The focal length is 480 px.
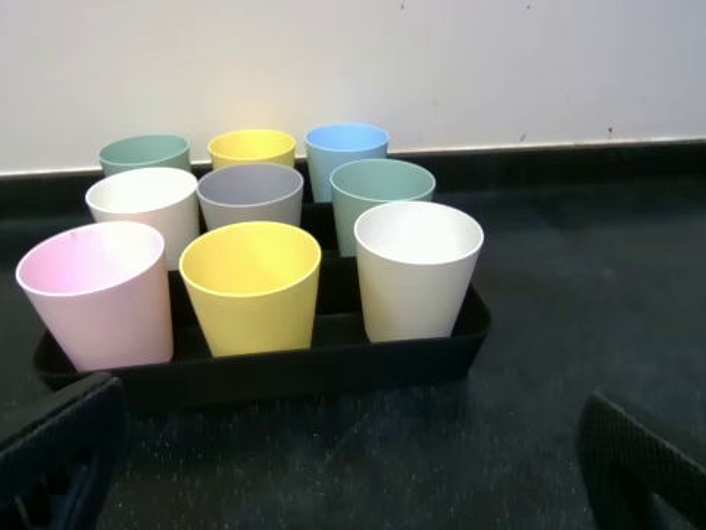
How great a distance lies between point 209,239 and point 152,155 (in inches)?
7.01

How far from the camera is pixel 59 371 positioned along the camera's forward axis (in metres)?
0.258

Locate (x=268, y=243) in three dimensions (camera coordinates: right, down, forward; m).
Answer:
(-0.053, -0.013, 0.294)

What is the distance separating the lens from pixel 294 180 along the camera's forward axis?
34.9 centimetres

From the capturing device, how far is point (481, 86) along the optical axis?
47.4cm

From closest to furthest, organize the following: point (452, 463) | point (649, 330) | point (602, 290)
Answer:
point (452, 463) → point (649, 330) → point (602, 290)

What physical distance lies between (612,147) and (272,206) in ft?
1.334

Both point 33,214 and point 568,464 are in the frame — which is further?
point 33,214

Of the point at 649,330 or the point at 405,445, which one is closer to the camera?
the point at 405,445

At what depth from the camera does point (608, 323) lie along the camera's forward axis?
1.153ft

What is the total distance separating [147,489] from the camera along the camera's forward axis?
23.2 centimetres

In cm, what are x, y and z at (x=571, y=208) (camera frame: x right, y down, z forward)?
(22.7, -5.9, 51.0)

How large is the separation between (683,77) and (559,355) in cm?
37.6

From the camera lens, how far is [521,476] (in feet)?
0.806

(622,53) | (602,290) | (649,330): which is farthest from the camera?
(622,53)

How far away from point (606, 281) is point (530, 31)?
0.800 feet

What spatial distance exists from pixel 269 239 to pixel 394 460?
145mm

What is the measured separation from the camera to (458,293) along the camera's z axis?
27.4 centimetres

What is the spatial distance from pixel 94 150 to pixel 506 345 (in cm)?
40.6

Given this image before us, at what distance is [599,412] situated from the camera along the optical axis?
3.39 inches

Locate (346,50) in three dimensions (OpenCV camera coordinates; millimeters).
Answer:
(-7, -195, 434)

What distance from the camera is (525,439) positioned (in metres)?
0.265

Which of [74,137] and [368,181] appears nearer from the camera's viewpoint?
[368,181]
